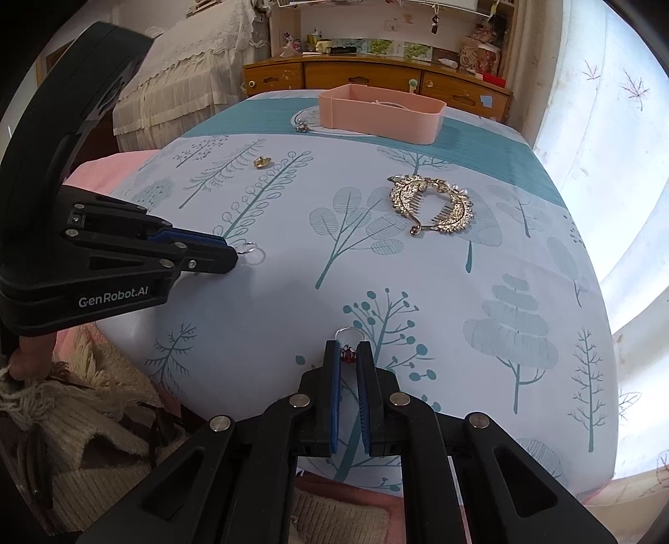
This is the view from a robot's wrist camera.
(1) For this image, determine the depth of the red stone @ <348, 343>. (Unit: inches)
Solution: The camera is 5.4 in from the red stone @ <348, 343>.
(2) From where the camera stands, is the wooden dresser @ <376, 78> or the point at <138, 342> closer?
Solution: the point at <138, 342>
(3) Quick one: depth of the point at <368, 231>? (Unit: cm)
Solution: Maybe 18.9 cm.
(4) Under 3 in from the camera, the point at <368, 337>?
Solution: no
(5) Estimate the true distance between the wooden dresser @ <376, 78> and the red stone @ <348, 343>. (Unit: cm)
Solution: About 105.9 cm.
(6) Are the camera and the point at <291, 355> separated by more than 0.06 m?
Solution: yes
